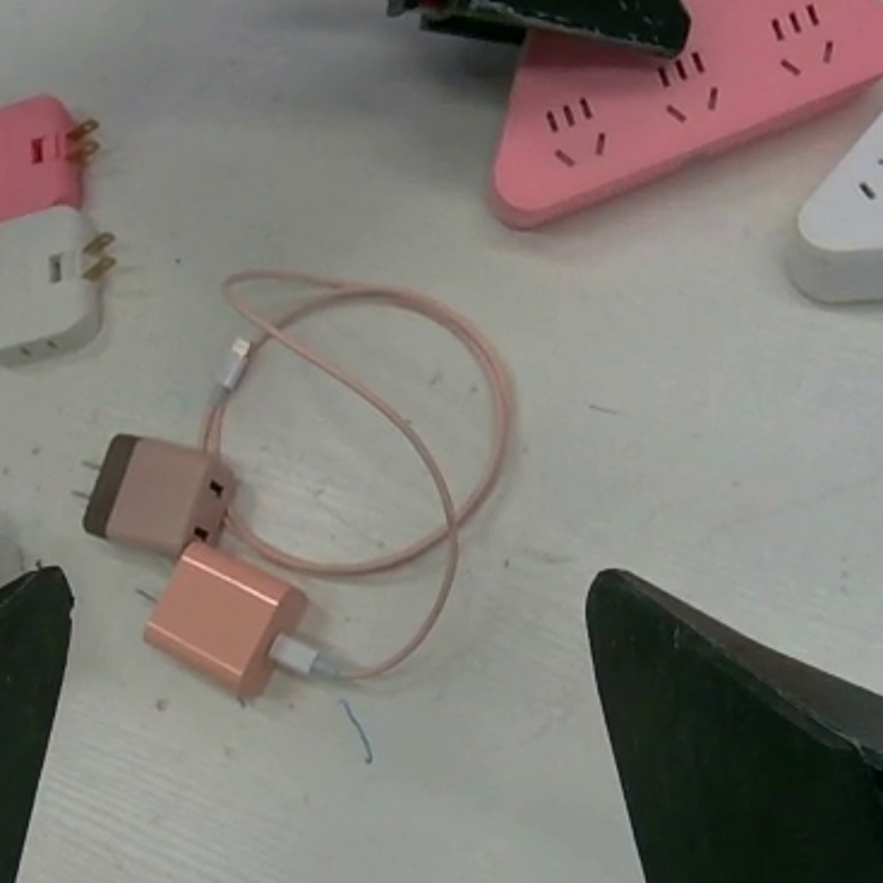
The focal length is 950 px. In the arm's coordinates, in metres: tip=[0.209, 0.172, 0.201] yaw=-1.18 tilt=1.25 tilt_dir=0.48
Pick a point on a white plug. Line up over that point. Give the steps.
White plug: at (37, 267)
Spot straight below the gripper: (478, 726)
Error right in the image ≈ -0.177 m
Error up in the image ≈ 0.194 m
Image right, in the arm's axes = (cos(yaw), sin(yaw)) = (cos(-1.18), sin(-1.18)) = (0.381, -0.925)
Image up, in the arm's axes = (-sin(yaw), cos(yaw)) = (0.925, 0.381)
Move = error right * image right + error up * image up = -0.177 * (0.381, -0.925) + 0.194 * (0.925, 0.381) = (0.112, 0.238) m
Target = tip + move = (0.209, 0.172) + (0.112, 0.238) = (0.321, 0.410) m
Length of the move = sqrt(0.112^2 + 0.238^2) = 0.263 m
Already lined up (within 0.02 m)? 0.263 >= 0.02, so no
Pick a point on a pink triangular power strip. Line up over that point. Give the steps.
Pink triangular power strip: at (788, 34)
Spot straight below the gripper: (478, 726)
Error right in the image ≈ 0.126 m
Error up in the image ≈ 0.229 m
Image right, in the arm's axes = (cos(yaw), sin(yaw)) = (cos(-1.18), sin(-1.18)) = (0.381, -0.925)
Image up, in the arm's axes = (-sin(yaw), cos(yaw)) = (0.925, 0.381)
Move = error right * image right + error up * image up = 0.126 * (0.381, -0.925) + 0.229 * (0.925, 0.381) = (0.260, -0.029) m
Target = tip + move = (0.209, 0.172) + (0.260, -0.029) = (0.469, 0.143) m
Length of the move = sqrt(0.260^2 + (-0.029)^2) = 0.262 m
Already lined up (within 0.02 m)? 0.262 >= 0.02, so no
